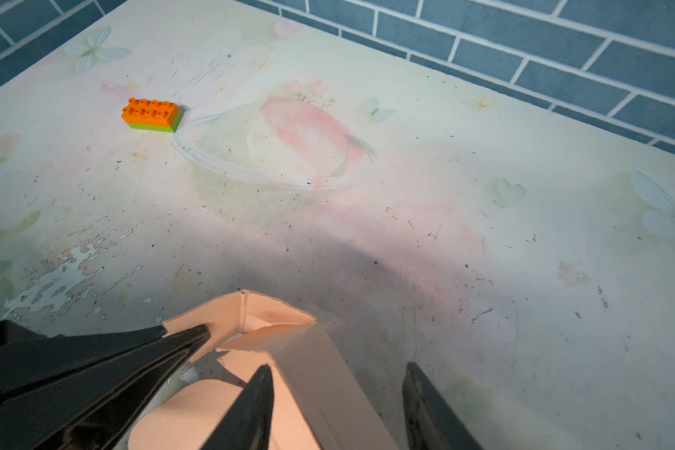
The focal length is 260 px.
1. With the least rotation, the arm should get the small orange-and-green toy brick located at (158, 116) off the edge of the image. Should the camera yaw right or left?
Options: right | left
right
2. Would taping a card over the left half of the image leave the small orange-and-green toy brick located at (158, 116) mostly uncovered?
Options: no | yes
no
